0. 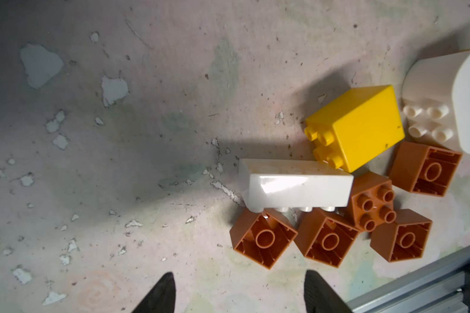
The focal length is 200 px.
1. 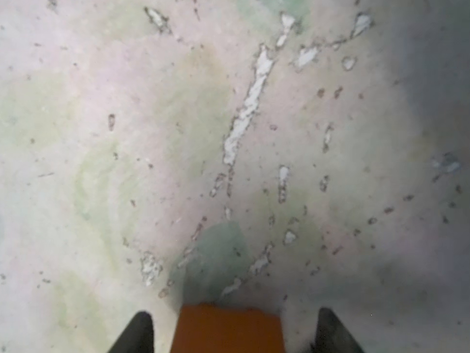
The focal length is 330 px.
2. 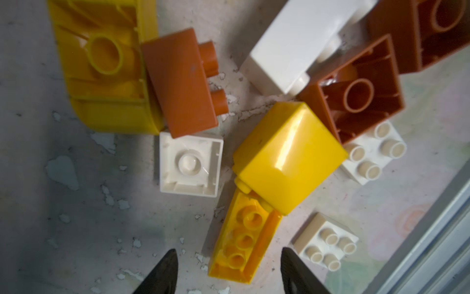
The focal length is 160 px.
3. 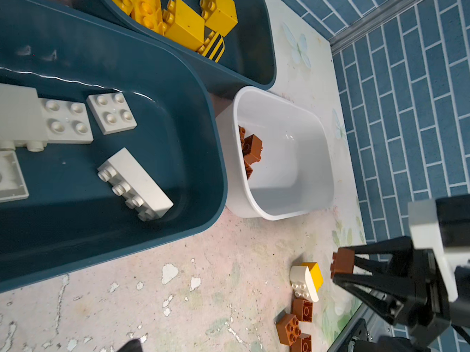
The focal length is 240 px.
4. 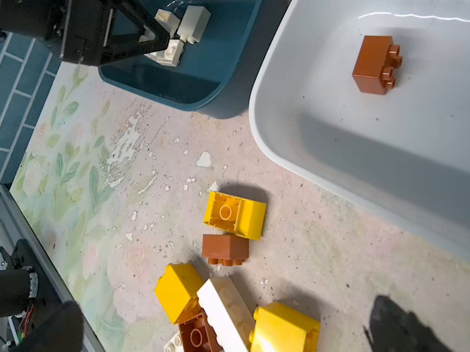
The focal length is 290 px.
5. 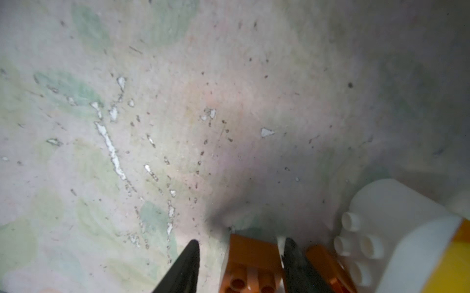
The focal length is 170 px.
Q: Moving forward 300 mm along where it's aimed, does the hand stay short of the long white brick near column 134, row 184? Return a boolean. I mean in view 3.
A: false
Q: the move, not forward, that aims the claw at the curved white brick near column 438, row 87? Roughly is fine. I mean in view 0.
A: Correction is 123 mm right and 72 mm up.
